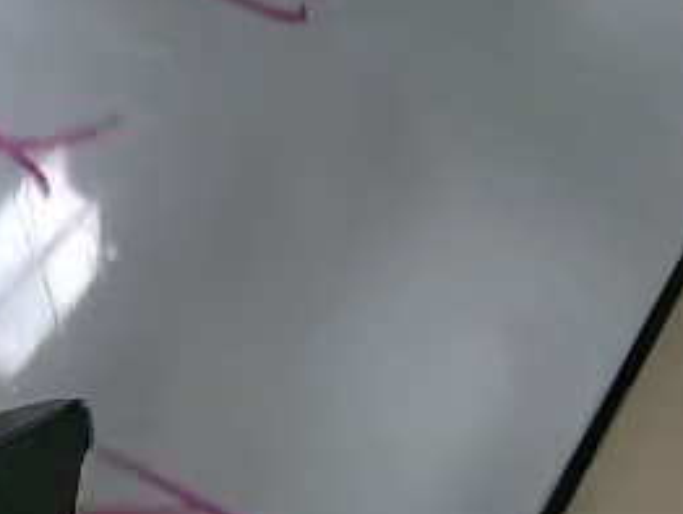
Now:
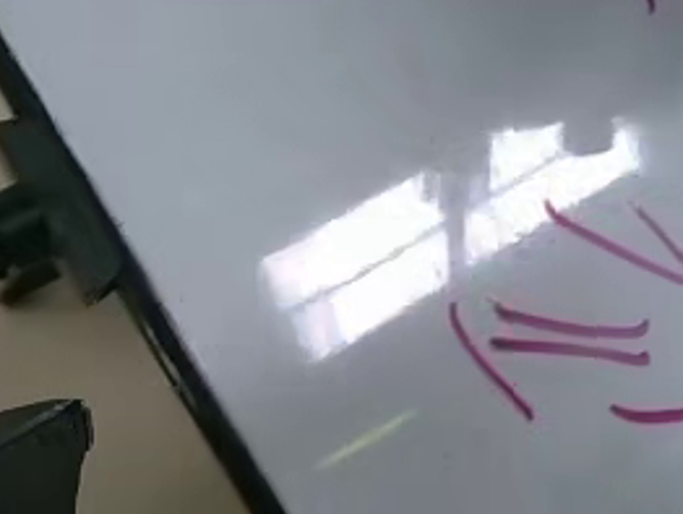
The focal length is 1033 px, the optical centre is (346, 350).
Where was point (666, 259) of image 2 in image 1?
[148, 497]
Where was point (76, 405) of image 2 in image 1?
on the gripper
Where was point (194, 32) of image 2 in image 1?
out of view
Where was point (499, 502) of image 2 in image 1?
out of view
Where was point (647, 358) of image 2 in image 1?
out of view
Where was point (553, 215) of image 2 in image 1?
out of view
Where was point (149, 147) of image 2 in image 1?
out of view
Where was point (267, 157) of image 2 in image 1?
out of view
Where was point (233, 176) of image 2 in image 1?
out of view
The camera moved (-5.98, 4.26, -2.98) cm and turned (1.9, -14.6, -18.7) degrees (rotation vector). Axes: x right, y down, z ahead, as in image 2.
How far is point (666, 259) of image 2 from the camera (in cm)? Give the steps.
Match in image 1: (148, 497)
Lens distortion: small
With the camera's turn undone = (148, 497) rotated by (-1.9, 14.6, 18.7) degrees = (367, 500)
Disparity in x = 367 - 666 = -299 px
Pixels from centre = 367 - 346 = 21 px
Depth = (focal length × move right - pixels from centre × move ahead) / disparity = (1033 × (-5.98) - 21 × (-2.98)) / (-299) = (-6177.34 - (-62.58)) / (-299) = -6114.76 / (-299) = 20.5 cm
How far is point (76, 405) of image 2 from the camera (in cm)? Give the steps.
Match in image 1: it moves with the camera, so can't triangulate
Depth ≈ 10.4 cm
